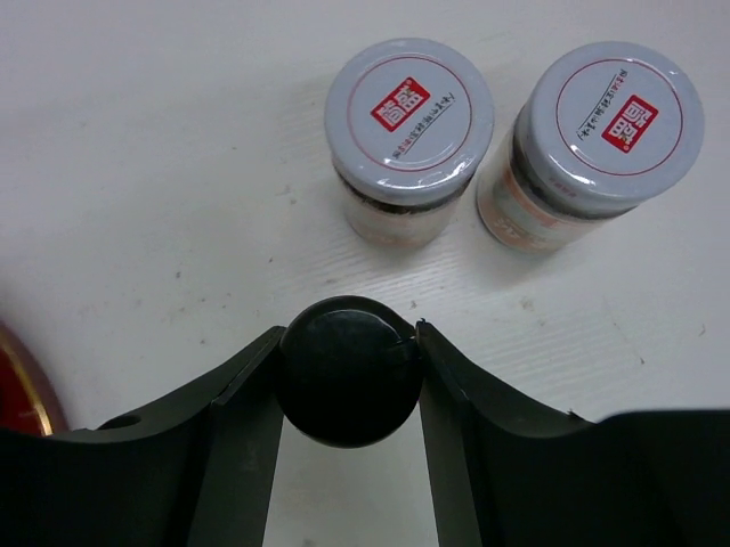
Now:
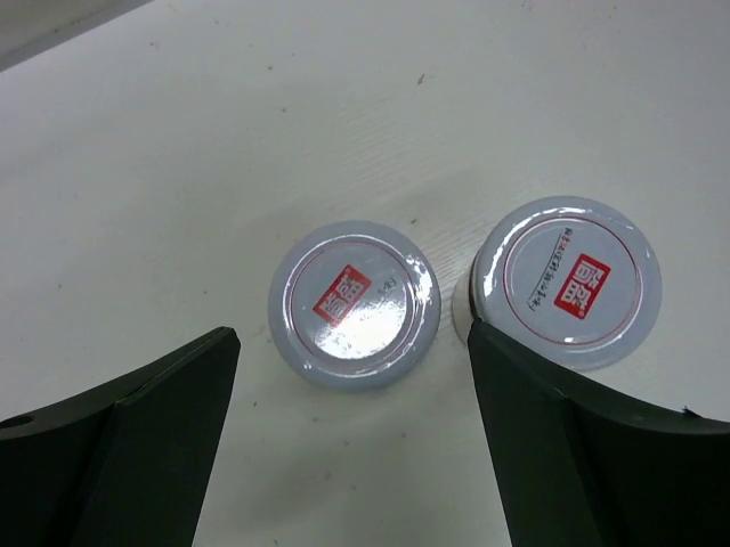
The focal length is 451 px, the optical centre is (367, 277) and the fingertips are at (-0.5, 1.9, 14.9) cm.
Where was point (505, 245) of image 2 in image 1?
[560, 81]
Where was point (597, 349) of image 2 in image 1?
[637, 181]
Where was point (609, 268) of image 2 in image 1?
[657, 111]
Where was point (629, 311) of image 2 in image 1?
[671, 150]
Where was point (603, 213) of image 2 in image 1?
[659, 62]
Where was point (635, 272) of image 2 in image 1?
[681, 117]
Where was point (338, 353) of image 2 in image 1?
[390, 157]
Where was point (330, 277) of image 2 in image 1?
[390, 86]
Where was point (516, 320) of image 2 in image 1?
[564, 146]
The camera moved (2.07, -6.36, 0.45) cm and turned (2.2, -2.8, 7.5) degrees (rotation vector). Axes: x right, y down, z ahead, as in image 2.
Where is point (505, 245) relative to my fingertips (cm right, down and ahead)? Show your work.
Match in image 1: (560, 81)
Lens distortion: small
Without the rotation = (560, 81) rotated by (-2.2, 2.8, -7.5) degrees = (557, 73)
Disparity in y = 73 - 245 = -172 px
Pixels from centre = 73 - 277 = -204 px
Depth = (focal length * move down - pixels from centre * move ahead) / disparity = (451 * (-6.36) - (-204) * 0.45) / (-172) = (-2868.36 - (-91.8)) / (-172) = -2776.56 / (-172) = 16.1 cm
Right of the camera = (x - centre x) * depth / focal length = (505 - 367) * 16.1 / 451 = 4.9 cm
Down from the camera = (y - centre y) * depth / focal length = (245 - 277) * 16.1 / 451 = -1.1 cm
From the fingertips = (right, down, depth) - fingertips = (4.9, -1.1, 16.1) - (-0.5, 1.9, 14.9) = (5.4, -3.0, 1.2) cm
Would the fingertips close on that exact spot? no
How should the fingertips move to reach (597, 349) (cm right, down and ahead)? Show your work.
Match in image 1: (637, 181)
Lens distortion: small
Without the rotation = (637, 181) rotated by (-2.2, 2.8, -7.5) degrees = (651, 160)
Disparity in y = 160 - 349 = -189 px
Pixels from centre = 160 - 277 = -117 px
Depth = (focal length * move down - pixels from centre * move ahead) / disparity = (451 * (-6.36) - (-117) * 0.45) / (-189) = (-2868.36 - (-52.65)) / (-189) = -2815.71 / (-189) = 14.9 cm
Right of the camera = (x - centre x) * depth / focal length = (597 - 367) * 14.9 / 451 = 7.6 cm
Down from the camera = (y - centre y) * depth / focal length = (349 - 277) * 14.9 / 451 = 2.4 cm
From the fingertips = (right, down, depth) - fingertips = (7.6, 2.4, 14.9) - (-0.5, 1.9, 14.9) = (8.1, 0.5, 0.0) cm
Would the fingertips close on that exact spot? no
